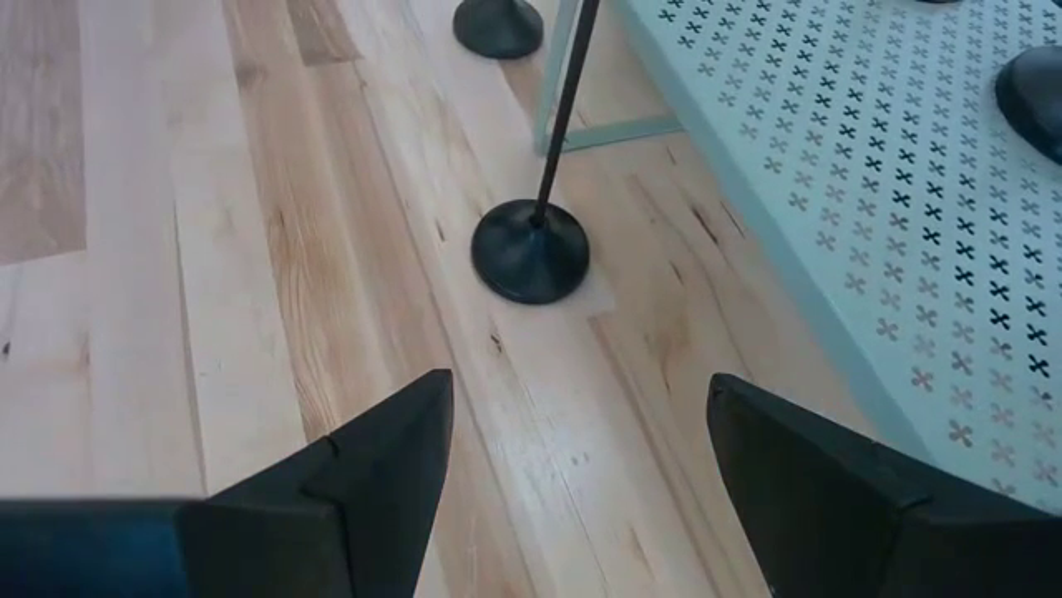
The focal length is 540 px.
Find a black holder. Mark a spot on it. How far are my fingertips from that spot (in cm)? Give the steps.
Where the fingertips would meet: at (583, 394), depth ≈ 10.9 cm
Black holder: at (500, 27), depth ≈ 38.7 cm
Forward = object depth - fingertip depth = 38.7 - 10.9 = 27.8 cm
Right of the fingertips ≈ -3.3 cm
Down from the fingertips ≈ -21.5 cm
Straight-line distance = √(forward² + right² + down²) = √(27.8² + (-3.3)² + (-21.5)²) = 35.3 cm
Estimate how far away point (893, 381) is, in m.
0.15
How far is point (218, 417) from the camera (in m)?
0.25
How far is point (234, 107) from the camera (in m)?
0.34
